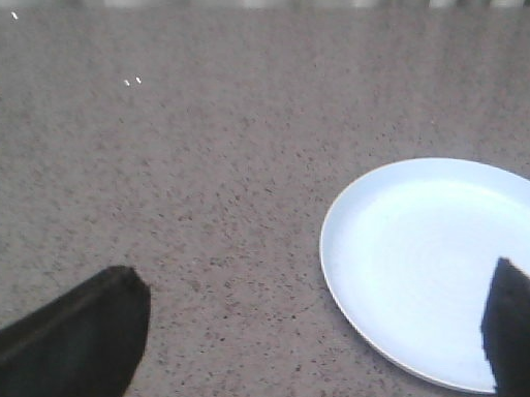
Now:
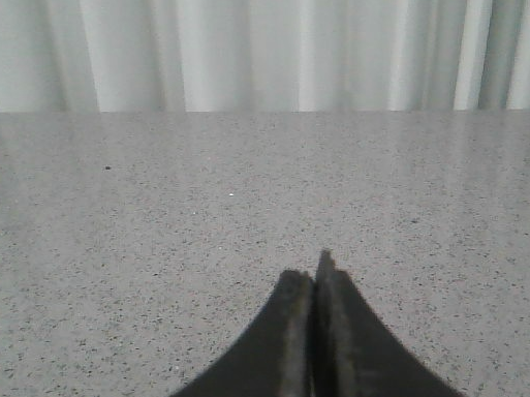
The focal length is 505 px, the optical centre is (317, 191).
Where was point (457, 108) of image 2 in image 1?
[433, 2]
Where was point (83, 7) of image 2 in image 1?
out of view
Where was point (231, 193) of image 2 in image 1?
[155, 140]
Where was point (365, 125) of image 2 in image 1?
[323, 30]
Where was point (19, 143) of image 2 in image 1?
out of view
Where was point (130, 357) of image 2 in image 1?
out of view
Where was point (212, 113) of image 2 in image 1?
[136, 6]
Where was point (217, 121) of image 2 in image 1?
[141, 20]
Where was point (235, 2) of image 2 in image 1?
out of view
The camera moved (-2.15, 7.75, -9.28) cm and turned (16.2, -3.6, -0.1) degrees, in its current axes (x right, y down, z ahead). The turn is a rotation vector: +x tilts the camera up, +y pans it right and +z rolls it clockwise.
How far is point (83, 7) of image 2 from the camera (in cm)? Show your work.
Same point in image 1: out of view, so can't triangulate
Depth ≈ 70.8 cm
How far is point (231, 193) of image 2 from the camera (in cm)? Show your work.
Same point in image 1: (155, 140)
Lens distortion: small
Corrected for the turn = (155, 140) rotated by (-16.2, 3.6, 0.1) degrees = (188, 283)
Shift in y = 283 - 193 = 90 px
Pixels from centre = 283 - 191 = 92 px
Depth = (focal length × move down - pixels from centre × move ahead) / shift = (505 × 7.75 - 92 × (-9.28)) / 90 = (3913.75 - (-853.76)) / 90 = 4767.51 / 90 = 53.0 cm
